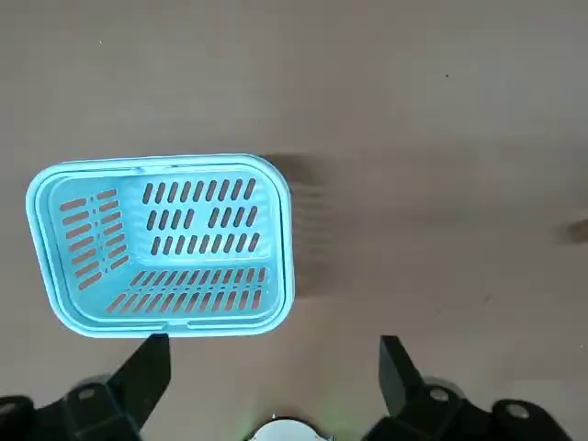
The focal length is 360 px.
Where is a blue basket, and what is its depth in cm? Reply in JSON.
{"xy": [172, 245], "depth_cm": 63.1}
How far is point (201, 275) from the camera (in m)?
0.60
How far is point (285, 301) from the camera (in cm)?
45.8
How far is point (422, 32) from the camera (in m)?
0.53
